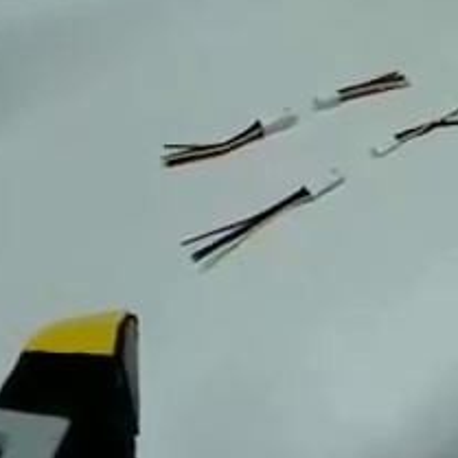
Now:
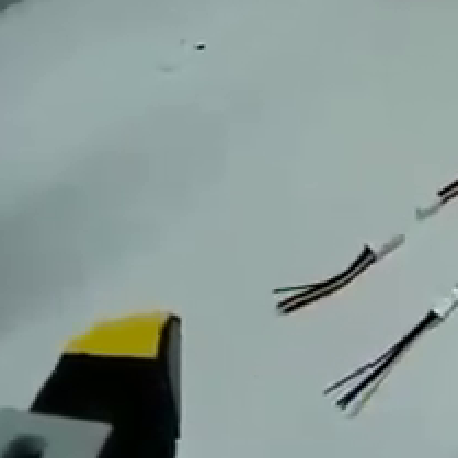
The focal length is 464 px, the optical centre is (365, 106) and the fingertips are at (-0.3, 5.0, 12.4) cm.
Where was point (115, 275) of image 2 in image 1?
[27, 121]
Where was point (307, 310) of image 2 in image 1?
[189, 166]
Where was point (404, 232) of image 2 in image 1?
[297, 115]
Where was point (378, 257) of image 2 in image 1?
[266, 132]
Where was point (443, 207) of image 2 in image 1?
[341, 104]
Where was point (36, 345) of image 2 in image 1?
out of view
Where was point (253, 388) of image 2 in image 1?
[119, 229]
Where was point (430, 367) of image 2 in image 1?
[292, 238]
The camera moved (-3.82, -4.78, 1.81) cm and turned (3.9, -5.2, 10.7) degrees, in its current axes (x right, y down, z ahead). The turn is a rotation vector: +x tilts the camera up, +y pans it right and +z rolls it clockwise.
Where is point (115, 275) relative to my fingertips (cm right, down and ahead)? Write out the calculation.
Match in image 1: (27, 121)
Lens distortion: too large to triangulate
Estimated depth ≈ 26.9 cm
Right of the camera ≈ -17.2 cm
Down from the camera ≈ 11.6 cm
From the fingertips = (right, down, depth) - fingertips = (-17.2, 11.6, 26.9) - (-0.3, 5.0, 12.4) = (-16.9, 6.6, 14.5) cm
Between the fingers? no
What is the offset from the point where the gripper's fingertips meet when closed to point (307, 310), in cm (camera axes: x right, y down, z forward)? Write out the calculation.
Match in image 1: (189, 166)
Lens distortion: too large to triangulate
Estimated depth ≈ 25.1 cm
Right of the camera ≈ -3.4 cm
Down from the camera ≈ 11.9 cm
From the fingertips = (right, down, depth) - fingertips = (-3.4, 11.9, 25.1) - (-0.3, 5.0, 12.4) = (-3.1, 6.9, 12.7) cm
Between the fingers? no
